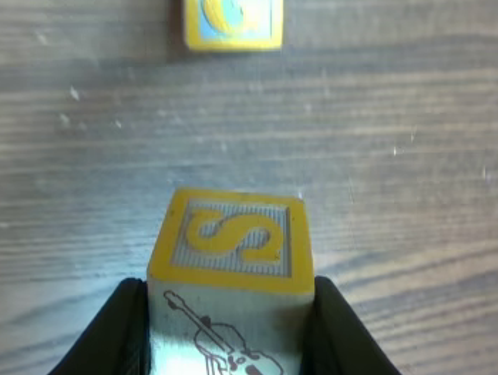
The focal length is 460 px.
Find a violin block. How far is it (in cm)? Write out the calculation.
Location: (229, 278)
Opposite edges: (148, 293), (313, 293)
Span in the image = 313 - 148 = 165 px
Actual span ≈ 2.9 cm
Depth = focal length × actual span / span in the image = 460 × 2.9 / 165 = 8.1 cm
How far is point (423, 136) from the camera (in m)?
0.19
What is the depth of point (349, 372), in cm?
6.0
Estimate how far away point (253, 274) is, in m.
0.08
